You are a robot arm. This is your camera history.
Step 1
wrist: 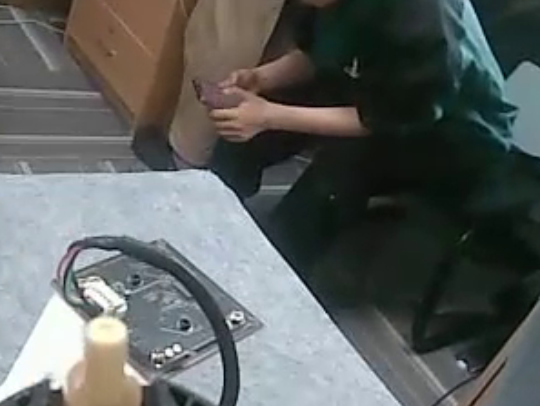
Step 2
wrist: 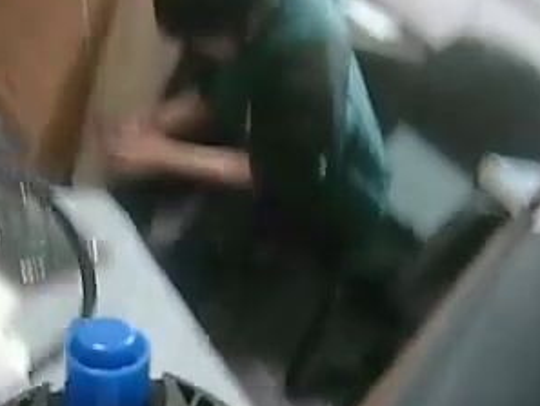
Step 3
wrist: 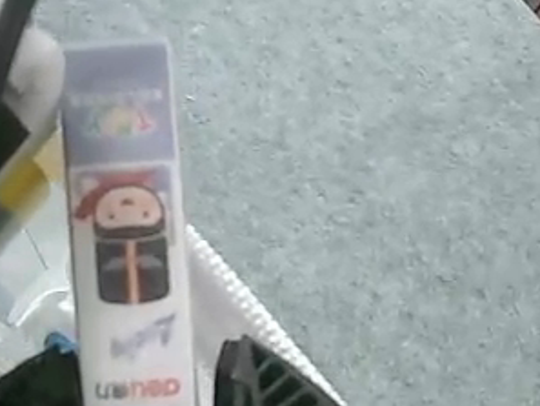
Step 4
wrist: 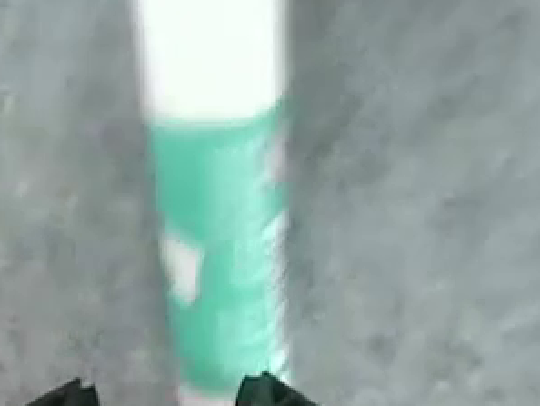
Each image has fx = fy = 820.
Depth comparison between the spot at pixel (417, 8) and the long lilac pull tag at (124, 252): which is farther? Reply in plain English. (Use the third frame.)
Looks like the spot at pixel (417, 8).

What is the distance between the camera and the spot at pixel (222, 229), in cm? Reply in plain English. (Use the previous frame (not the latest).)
It's roughly 38 centimeters from the lens.

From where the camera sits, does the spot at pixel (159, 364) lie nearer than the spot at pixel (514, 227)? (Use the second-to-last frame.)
yes

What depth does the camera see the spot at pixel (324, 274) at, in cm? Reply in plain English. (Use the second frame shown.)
I'd say 170 centimeters.

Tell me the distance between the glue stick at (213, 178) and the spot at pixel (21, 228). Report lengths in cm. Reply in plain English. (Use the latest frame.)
I get 4 centimeters.

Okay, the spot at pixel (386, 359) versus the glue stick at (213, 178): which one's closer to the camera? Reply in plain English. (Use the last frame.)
It looks like the glue stick at (213, 178) is nearer.

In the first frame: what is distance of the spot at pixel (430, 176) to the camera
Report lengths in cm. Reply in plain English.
Depth: 158 centimeters.

